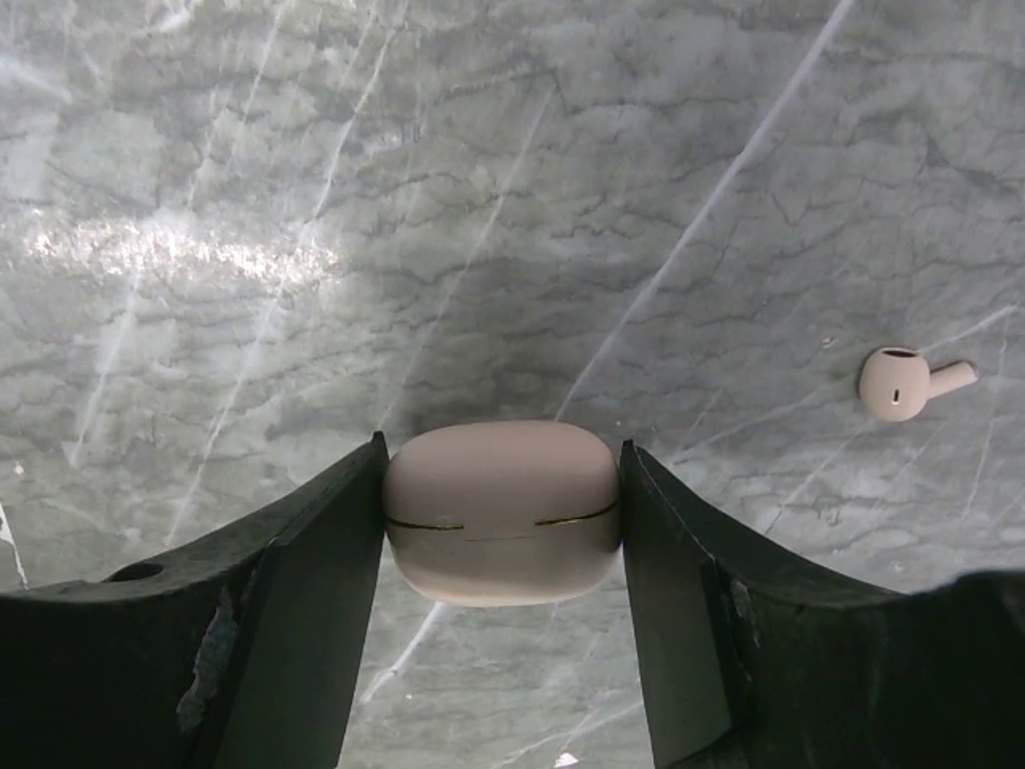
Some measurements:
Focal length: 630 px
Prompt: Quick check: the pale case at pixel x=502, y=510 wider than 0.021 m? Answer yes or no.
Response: Yes.

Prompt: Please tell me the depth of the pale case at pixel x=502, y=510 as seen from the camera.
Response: Maybe 12.7 cm.

